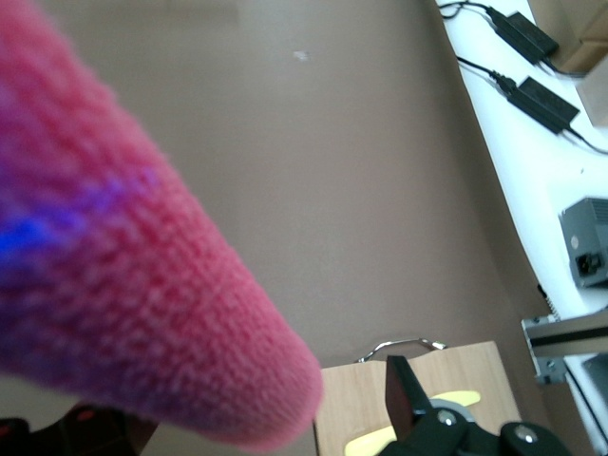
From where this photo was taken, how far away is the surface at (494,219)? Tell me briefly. Approximately 53.7 centimetres.
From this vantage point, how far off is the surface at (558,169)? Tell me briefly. About 58.9 centimetres from the camera.
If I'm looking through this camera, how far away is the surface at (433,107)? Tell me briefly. The surface at (433,107) sits about 61.0 centimetres away.
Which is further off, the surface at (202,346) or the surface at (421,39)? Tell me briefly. The surface at (421,39) is further.
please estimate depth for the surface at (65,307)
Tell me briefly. The depth is 8.4 centimetres.
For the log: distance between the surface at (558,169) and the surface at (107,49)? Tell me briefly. About 76.0 centimetres apart.
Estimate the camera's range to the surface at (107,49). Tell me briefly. That's 59.8 centimetres.
